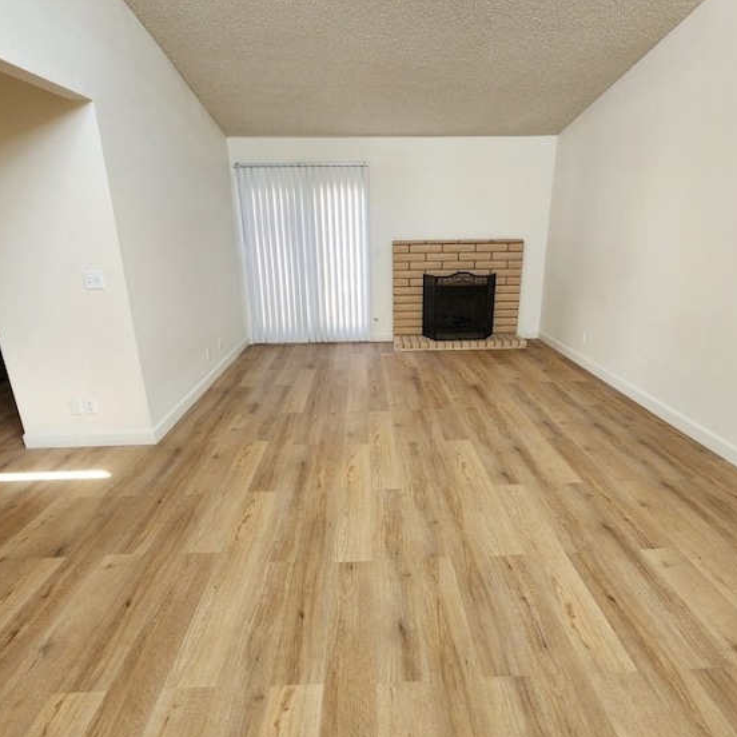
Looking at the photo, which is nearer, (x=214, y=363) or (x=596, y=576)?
(x=596, y=576)

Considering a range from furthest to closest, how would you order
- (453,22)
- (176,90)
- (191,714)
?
(176,90) > (453,22) > (191,714)

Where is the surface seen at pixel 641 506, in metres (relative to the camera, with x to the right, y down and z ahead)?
(1.32, 0.67, 1.91)

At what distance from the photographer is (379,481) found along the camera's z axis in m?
2.19

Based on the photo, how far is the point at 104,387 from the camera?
2595mm

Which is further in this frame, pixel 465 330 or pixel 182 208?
pixel 465 330

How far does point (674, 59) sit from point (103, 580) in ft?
14.2

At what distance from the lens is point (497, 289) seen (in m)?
5.04

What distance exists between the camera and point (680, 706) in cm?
107

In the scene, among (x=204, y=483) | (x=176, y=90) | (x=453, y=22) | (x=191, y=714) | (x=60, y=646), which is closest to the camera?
(x=191, y=714)

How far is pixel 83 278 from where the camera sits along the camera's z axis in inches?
93.7

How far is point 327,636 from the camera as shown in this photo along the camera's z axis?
1327 millimetres

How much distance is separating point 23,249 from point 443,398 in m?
2.84

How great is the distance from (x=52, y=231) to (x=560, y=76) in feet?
12.5

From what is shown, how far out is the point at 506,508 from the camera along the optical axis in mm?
1938

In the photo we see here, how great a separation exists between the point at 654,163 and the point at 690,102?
401 mm

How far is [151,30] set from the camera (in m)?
2.82

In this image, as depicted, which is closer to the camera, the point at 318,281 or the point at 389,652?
the point at 389,652

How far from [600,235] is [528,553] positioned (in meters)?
3.17

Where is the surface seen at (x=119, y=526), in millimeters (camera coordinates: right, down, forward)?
(-1143, 733, 1907)

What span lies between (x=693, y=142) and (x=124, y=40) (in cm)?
354

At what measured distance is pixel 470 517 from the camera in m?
1.88

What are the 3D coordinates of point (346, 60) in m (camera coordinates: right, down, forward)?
(-0.15, -2.27, 3.12)
